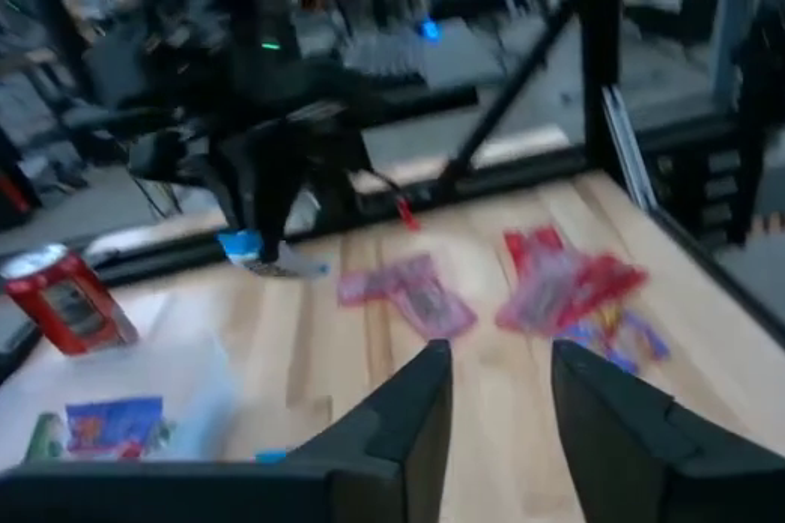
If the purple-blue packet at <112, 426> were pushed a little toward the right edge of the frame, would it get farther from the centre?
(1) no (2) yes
(1)
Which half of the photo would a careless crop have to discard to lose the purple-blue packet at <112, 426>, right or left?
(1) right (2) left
(2)
